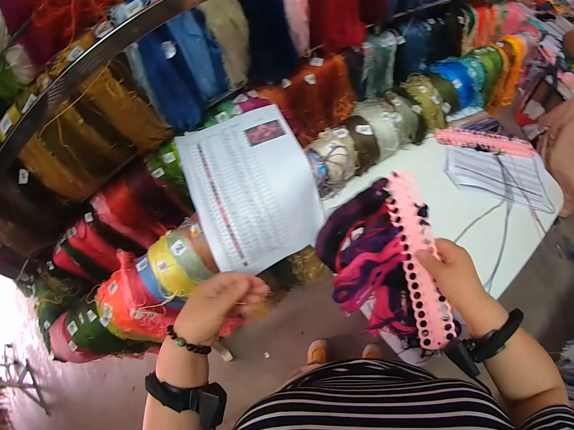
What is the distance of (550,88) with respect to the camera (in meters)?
1.092

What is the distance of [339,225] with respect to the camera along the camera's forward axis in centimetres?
49.8

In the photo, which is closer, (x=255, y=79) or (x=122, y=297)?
(x=122, y=297)

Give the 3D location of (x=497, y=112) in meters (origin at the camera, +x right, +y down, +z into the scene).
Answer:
(1.564, -0.790, 1.536)

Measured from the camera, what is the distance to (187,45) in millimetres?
341

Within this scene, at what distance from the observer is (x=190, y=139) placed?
1.632 ft

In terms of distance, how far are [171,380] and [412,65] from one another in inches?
34.48

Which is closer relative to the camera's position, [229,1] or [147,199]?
[229,1]

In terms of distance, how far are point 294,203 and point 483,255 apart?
1.262 feet

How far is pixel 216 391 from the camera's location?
29.3 centimetres

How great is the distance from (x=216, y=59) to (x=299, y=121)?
253mm

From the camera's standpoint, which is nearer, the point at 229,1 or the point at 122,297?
the point at 229,1

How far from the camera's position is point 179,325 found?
0.319 metres

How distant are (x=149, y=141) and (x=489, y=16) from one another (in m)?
1.153

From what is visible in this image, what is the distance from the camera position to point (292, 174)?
18.32 inches

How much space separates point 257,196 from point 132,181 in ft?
0.915

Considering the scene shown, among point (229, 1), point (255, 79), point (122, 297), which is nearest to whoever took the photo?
point (229, 1)

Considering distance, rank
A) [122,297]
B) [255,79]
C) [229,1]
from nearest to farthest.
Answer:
[229,1] < [122,297] < [255,79]

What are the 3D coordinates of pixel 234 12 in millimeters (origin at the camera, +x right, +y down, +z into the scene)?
(-93, -301, 329)

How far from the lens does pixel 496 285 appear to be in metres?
0.412

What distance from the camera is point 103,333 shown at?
0.520 meters

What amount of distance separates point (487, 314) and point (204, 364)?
39.5cm

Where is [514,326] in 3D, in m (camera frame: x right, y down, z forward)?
(0.301, 0.159, 0.257)
